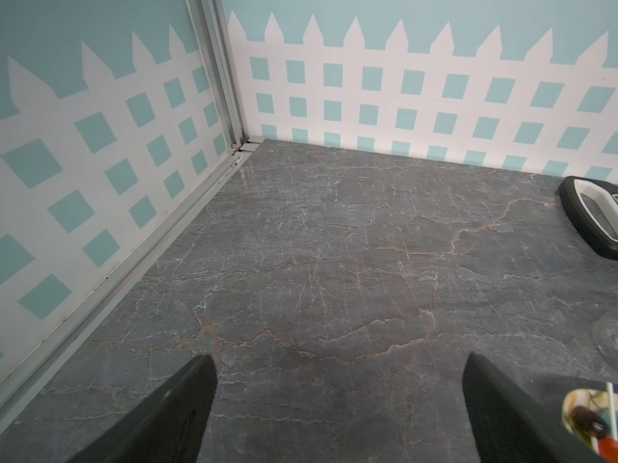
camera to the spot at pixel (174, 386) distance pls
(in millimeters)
Approx. 84 mm
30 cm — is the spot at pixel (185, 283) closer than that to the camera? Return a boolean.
True
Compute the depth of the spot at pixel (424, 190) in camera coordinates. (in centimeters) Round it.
Approx. 32 cm
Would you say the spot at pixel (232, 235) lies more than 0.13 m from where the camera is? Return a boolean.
True
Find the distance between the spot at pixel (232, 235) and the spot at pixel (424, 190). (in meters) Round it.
Approx. 0.24 m
